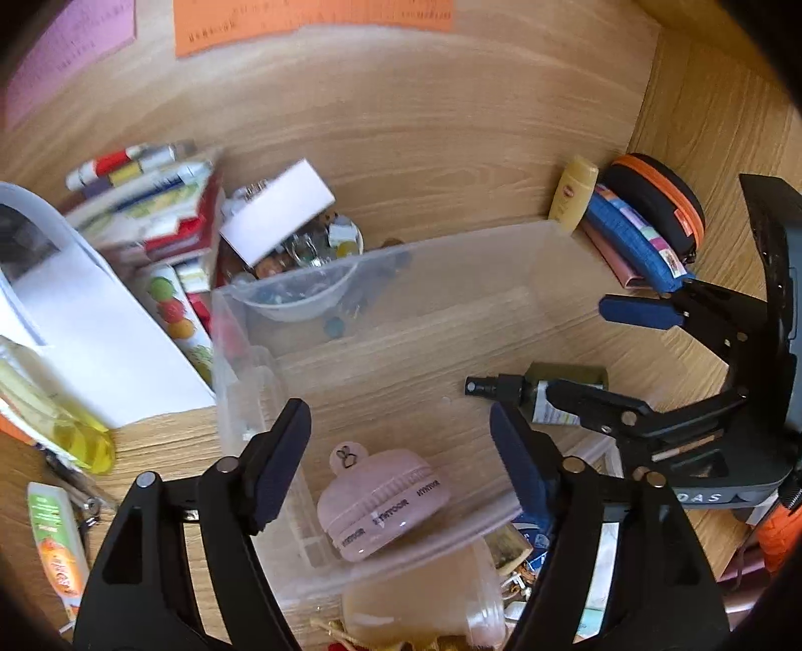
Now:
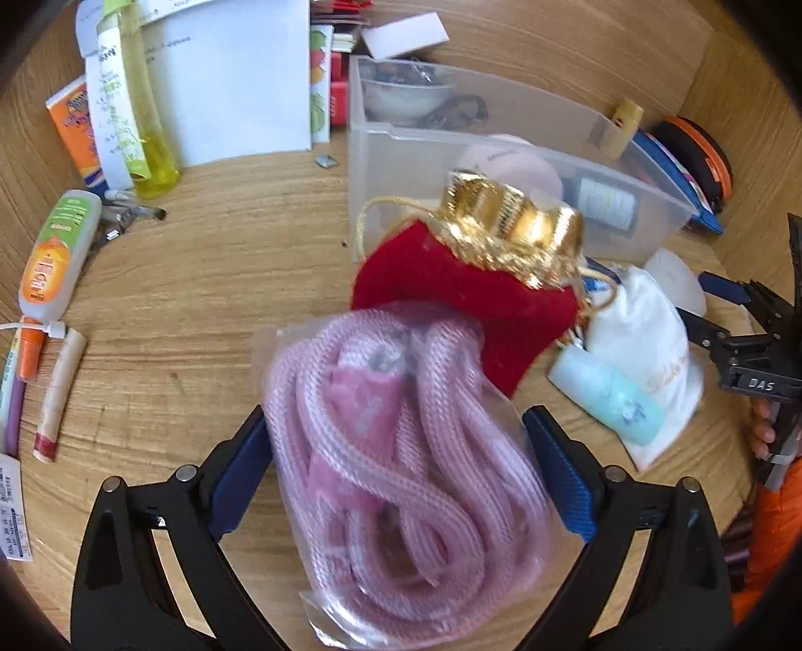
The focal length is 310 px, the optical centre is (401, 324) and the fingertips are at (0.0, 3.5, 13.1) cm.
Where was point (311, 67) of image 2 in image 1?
[170, 325]
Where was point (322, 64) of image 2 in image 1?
[185, 314]
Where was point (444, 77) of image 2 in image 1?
[346, 246]
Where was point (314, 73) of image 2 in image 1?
[181, 328]
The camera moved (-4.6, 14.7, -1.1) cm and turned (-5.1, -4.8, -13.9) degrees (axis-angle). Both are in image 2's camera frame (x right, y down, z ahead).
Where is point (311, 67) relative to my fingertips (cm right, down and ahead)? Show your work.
Same point in image 1: (170, 325)
Lens distortion: too large to triangulate
Estimated depth: about 16.5 cm
Right of the camera: about -6.9 cm
Down from the camera: about -19.5 cm
From the fingertips = (right, down, depth) - fingertips = (-6.9, -19.5, 16.5) - (0.0, 3.5, 13.1) = (-6.9, -23.0, 3.4) cm
If I closed now, would that point be between the fingertips? no
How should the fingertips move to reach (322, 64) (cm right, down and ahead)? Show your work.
Same point in image 1: (185, 314)
Lens distortion: too large to triangulate
Estimated depth: about 16.6 cm
Right of the camera: about -6.0 cm
Down from the camera: about -19.8 cm
From the fingertips = (right, down, depth) - fingertips = (-6.0, -19.8, 16.6) - (0.0, 3.5, 13.1) = (-6.0, -23.3, 3.5) cm
If I closed now, would that point be between the fingertips? no
